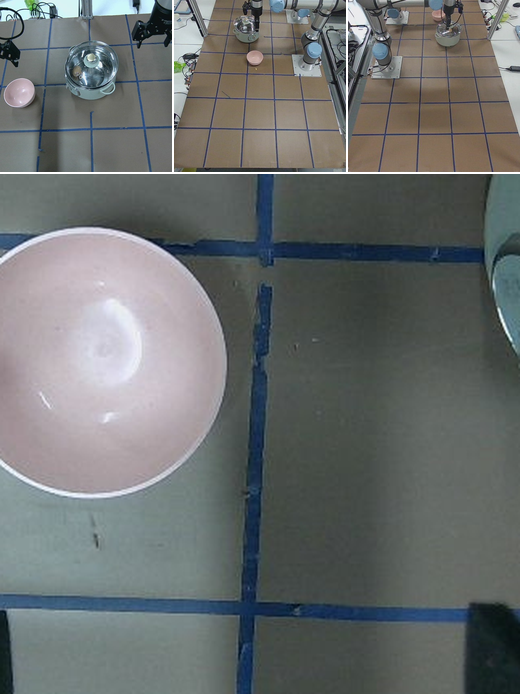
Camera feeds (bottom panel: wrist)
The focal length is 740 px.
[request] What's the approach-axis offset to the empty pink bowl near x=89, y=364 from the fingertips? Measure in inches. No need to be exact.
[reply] 12in
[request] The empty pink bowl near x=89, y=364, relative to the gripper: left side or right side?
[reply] Left
